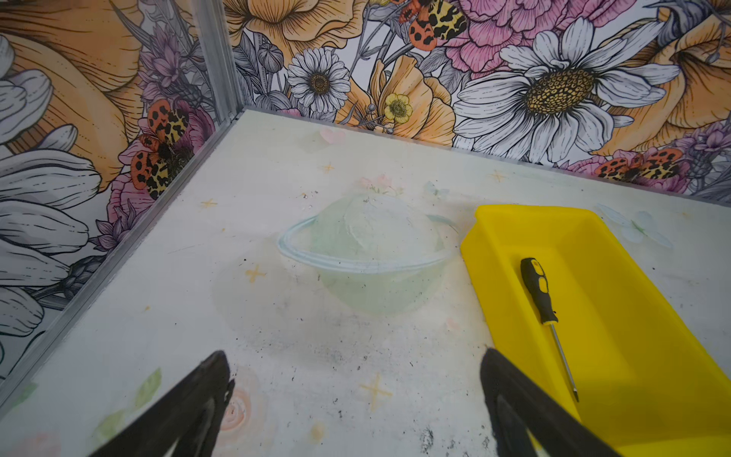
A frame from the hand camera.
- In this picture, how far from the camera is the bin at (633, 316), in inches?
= 11.8
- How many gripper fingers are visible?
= Two gripper fingers are visible.
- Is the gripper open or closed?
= Open
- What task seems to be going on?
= The gripper seems to be putting a screwdriver into a yellow bin or taking it out.
